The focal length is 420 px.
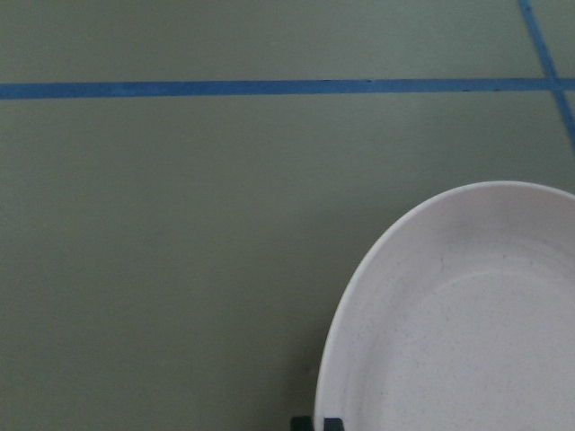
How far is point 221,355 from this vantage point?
195mm

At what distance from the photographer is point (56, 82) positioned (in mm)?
229

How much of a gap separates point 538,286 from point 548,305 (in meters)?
0.011

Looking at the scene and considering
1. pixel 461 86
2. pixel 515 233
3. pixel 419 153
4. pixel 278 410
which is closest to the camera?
pixel 278 410

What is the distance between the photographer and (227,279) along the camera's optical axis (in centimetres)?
20.7

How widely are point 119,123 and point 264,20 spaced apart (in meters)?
0.114

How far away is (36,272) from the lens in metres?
0.194

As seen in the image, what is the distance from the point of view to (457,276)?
0.213m

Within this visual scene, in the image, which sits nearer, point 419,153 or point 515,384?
point 515,384

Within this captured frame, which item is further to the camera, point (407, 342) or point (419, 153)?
point (419, 153)

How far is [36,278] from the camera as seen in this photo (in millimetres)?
193

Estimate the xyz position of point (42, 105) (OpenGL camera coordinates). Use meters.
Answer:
(-0.131, 0.060, -0.223)

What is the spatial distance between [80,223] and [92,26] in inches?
4.82

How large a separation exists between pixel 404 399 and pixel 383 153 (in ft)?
0.437

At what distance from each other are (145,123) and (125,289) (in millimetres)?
91

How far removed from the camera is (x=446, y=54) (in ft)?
0.922

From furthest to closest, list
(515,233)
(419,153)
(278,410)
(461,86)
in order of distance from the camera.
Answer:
(461,86)
(419,153)
(515,233)
(278,410)

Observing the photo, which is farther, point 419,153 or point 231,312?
point 419,153

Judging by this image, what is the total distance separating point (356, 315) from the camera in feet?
0.595

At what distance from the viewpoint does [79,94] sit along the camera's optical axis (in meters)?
0.228

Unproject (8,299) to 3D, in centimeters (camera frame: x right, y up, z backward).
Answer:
(-12.7, -3.7, -18.8)

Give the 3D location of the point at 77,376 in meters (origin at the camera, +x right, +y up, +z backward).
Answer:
(-0.092, -0.070, -0.183)

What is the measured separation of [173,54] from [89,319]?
0.155 m
